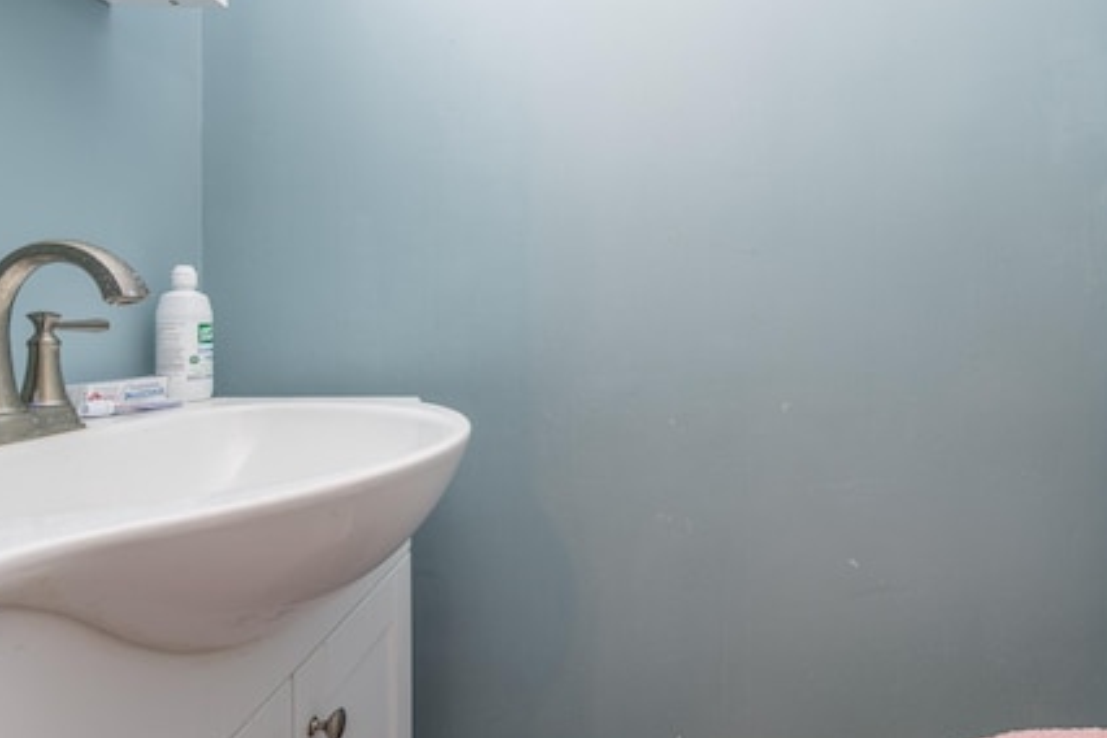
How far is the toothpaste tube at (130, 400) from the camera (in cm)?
85.5
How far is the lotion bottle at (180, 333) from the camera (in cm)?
96.5
